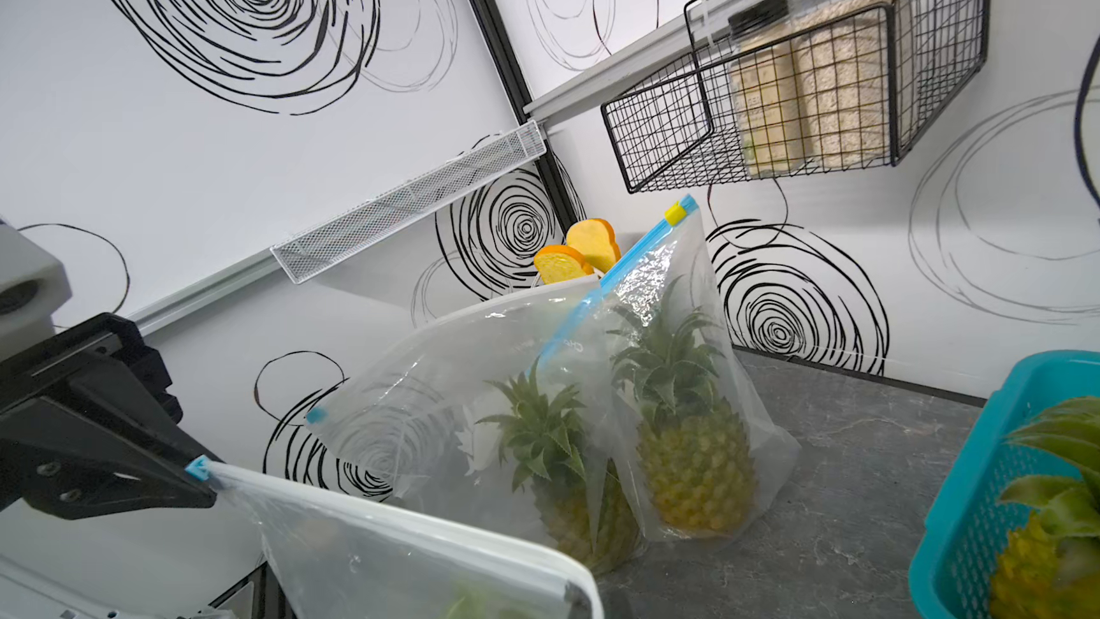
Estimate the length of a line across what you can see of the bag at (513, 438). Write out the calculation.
Real size ≈ 21.1 cm
Opposite edges: (358, 465), (608, 422)
Apparent size = √((608 - 358)² + (465 - 422)²) = 254 px
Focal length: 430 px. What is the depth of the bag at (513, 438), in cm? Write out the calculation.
Depth = focal length × real size / apparent size = 430 × 21.1 / 254 = 35.7 cm
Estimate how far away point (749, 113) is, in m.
0.320
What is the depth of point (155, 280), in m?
0.576
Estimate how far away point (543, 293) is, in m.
0.304
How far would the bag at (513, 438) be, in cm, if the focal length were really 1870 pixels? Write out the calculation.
Depth = focal length × real size / apparent size = 1870 × 21.1 / 254 = 155.3 cm
